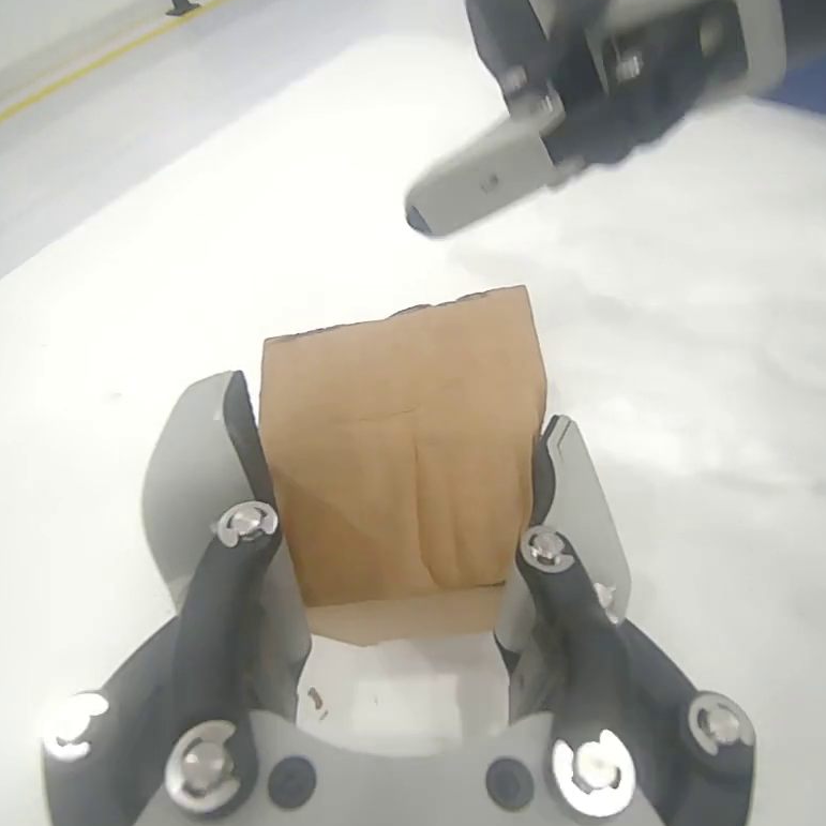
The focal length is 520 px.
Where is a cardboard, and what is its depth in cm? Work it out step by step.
Pixel: (401, 430)
Opposite edges: (384, 319), (444, 590)
Size in the image = √((444 − 384)² + (590 − 319)²) = 278 px
Real size ≈ 7.5 cm
Depth = focal length × real size / size in the image = 520 × 7.5 / 278 = 14.0 cm
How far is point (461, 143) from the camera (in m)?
0.404
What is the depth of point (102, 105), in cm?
203.8
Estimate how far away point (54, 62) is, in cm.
224.4
